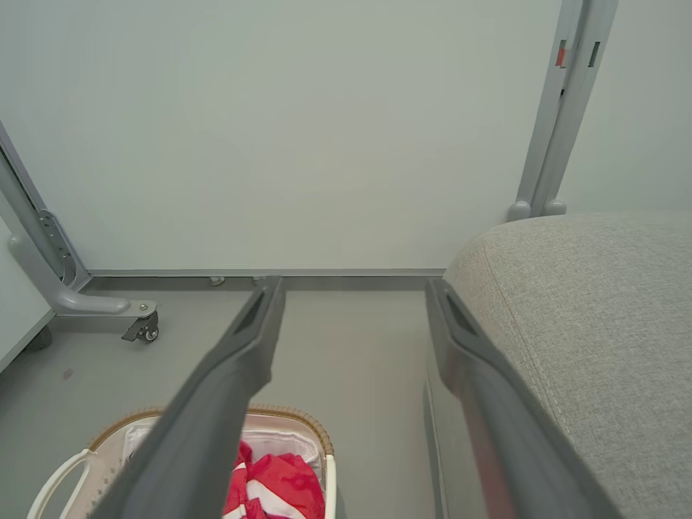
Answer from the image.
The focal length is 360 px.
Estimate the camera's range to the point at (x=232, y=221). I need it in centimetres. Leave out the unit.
72
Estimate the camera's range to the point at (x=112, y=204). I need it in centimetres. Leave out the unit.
70
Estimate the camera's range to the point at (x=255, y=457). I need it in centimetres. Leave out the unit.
44
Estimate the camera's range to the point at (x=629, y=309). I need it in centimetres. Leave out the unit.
26
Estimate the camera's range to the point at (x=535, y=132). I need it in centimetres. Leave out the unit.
59
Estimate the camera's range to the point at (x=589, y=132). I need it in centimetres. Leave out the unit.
58
